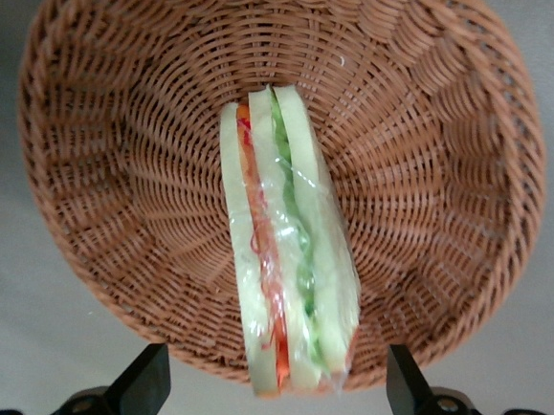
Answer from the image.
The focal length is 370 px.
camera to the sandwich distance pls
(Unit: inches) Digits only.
6.8
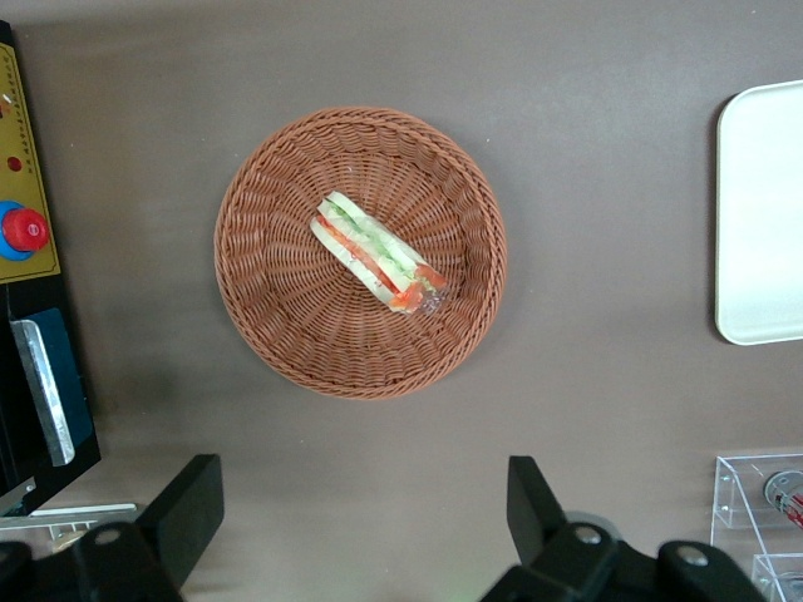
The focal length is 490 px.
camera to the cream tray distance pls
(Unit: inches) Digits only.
19.7
